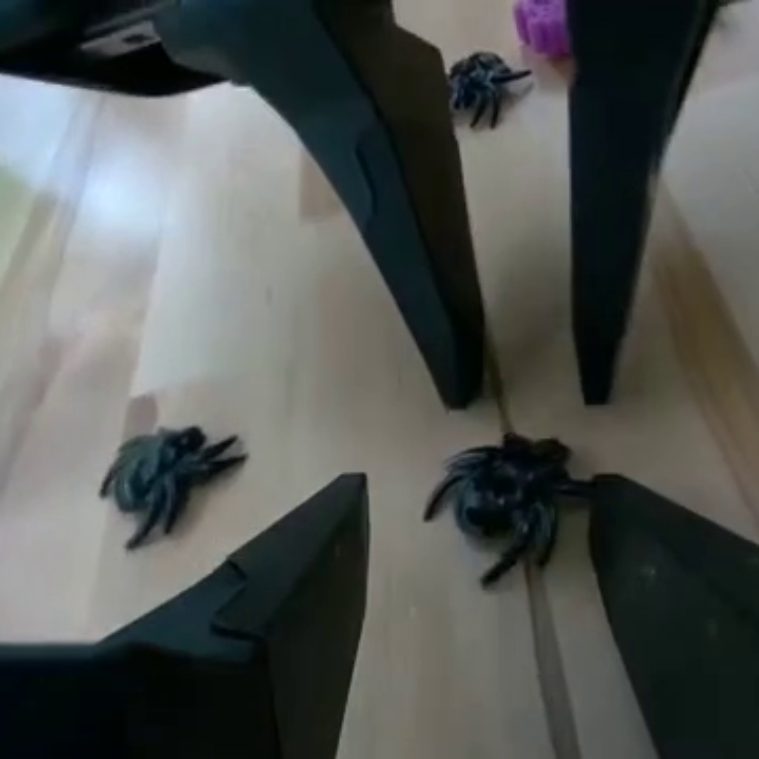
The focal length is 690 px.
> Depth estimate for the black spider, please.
11.5 centimeters
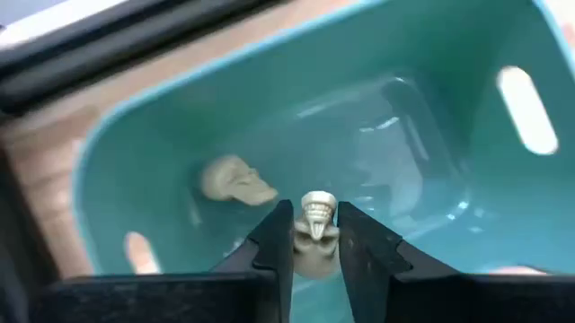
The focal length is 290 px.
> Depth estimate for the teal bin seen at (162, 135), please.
10.6 centimeters
